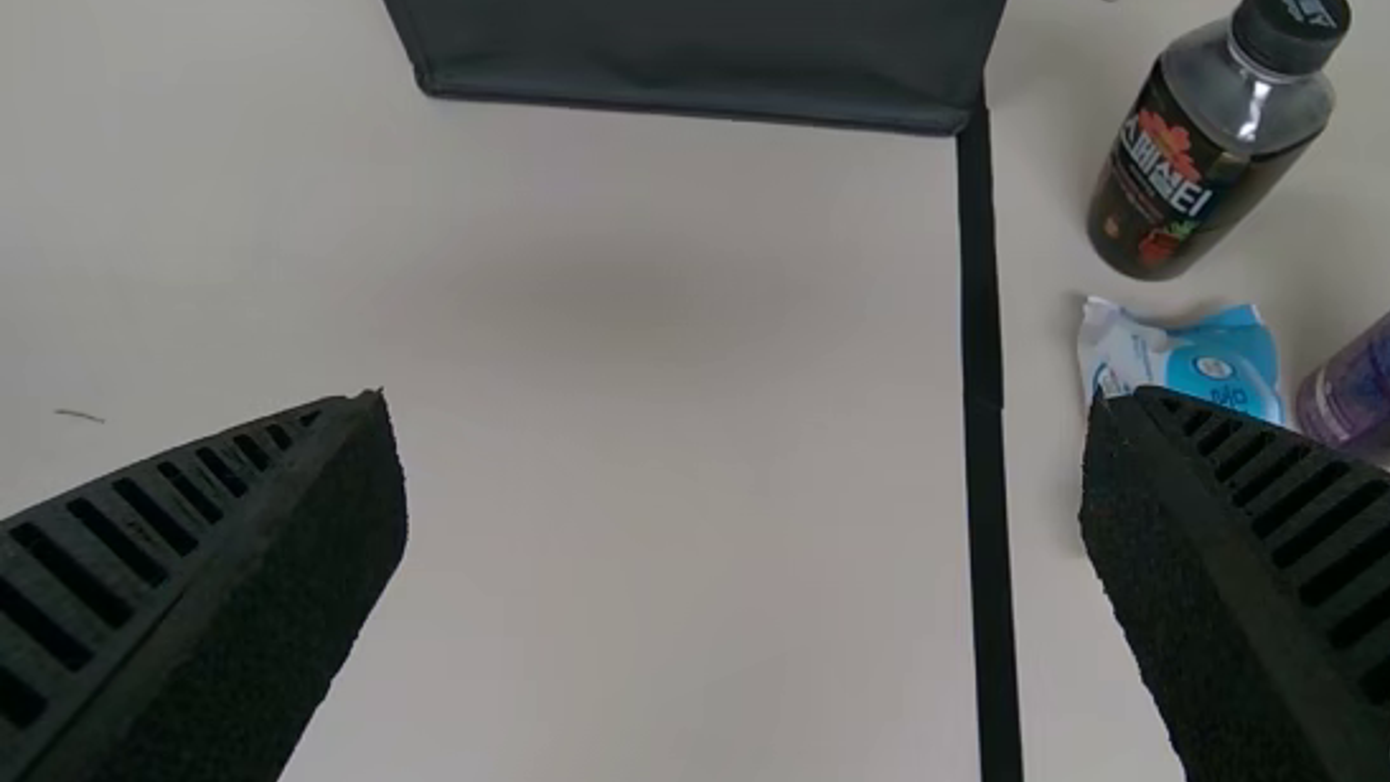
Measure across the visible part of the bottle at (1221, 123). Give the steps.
Physical size ≈ 7.2 cm
Edges: (1159, 61), (1277, 179)
Apparent size = √((1277 - 1159)² + (179 - 61)²) = 167 px
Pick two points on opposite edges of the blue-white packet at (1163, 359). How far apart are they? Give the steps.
Physical size ≈ 8.6 cm
Edges: (1078, 355), (1275, 365)
Apparent size = √((1275 - 1078)² + (365 - 355)²) = 197 px
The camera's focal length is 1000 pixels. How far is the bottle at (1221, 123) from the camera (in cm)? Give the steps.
Distance = focal length × physical size / apparent size = 1000 × 7.2 / 167 = 43.1 cm
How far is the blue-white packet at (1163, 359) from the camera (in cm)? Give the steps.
Distance = focal length × physical size / apparent size = 1000 × 8.6 / 197 = 43.7 cm
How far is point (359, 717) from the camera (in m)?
0.394
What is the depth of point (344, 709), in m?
0.395
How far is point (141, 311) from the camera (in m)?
0.458
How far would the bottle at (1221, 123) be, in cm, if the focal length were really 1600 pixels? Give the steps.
Distance = focal length × physical size / apparent size = 1600 × 7.2 / 167 = 69.0 cm
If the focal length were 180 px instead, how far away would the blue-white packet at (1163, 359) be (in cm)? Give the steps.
Distance = focal length × physical size / apparent size = 180 × 8.6 / 197 = 7.9 cm
